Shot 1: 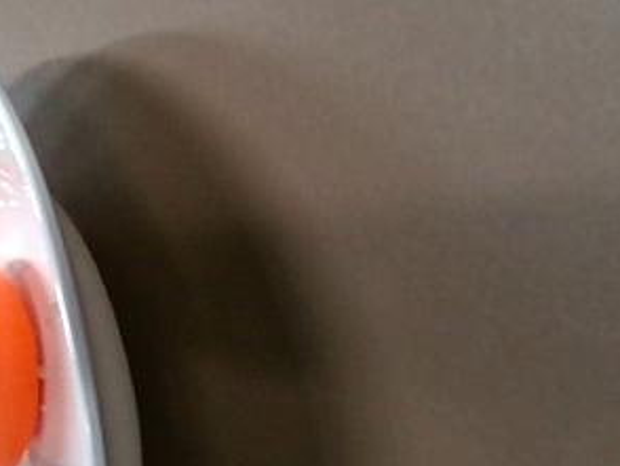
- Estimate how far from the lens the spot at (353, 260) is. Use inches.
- 6.1 in
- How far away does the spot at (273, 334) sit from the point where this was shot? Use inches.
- 6.8 in
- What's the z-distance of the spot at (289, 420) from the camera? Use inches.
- 6.7 in
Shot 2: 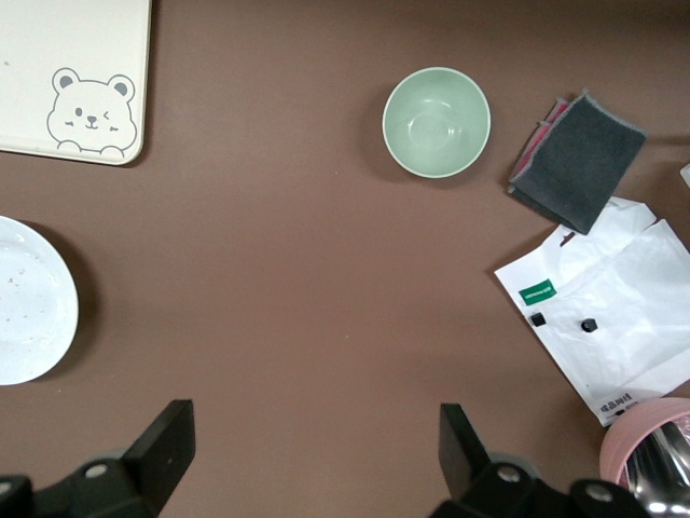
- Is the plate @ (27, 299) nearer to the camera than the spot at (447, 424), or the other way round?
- the spot at (447, 424)
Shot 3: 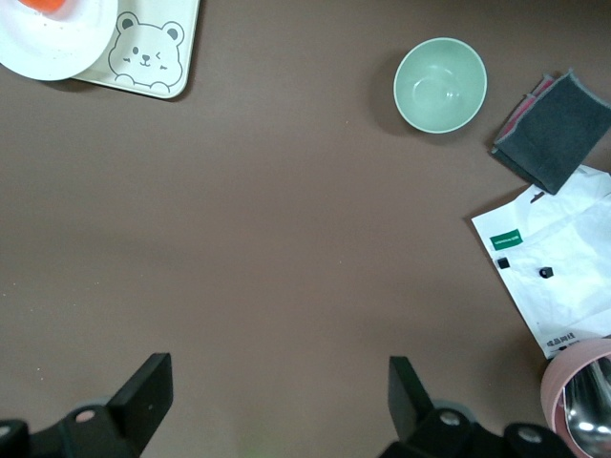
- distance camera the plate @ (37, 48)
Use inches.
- 22.0 in
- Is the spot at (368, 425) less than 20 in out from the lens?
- no
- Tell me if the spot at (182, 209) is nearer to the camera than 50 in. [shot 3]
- yes
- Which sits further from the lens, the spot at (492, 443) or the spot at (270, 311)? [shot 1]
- the spot at (270, 311)
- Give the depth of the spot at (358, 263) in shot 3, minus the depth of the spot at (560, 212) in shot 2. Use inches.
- 3.0 in
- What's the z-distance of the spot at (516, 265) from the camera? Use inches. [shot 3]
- 22.1 in
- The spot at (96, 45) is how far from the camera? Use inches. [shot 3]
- 21.8 in
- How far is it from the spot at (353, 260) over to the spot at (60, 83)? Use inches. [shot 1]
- 4.6 in
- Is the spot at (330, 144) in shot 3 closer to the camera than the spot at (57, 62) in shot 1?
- no
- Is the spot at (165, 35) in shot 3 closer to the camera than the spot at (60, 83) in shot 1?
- no
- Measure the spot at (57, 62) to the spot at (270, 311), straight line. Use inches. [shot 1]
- 4.2 in
